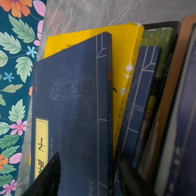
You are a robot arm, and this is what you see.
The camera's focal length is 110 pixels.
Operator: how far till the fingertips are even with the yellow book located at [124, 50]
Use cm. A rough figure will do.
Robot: Still 3 centimeters.
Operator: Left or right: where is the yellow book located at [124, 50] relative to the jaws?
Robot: Right, no doubt.
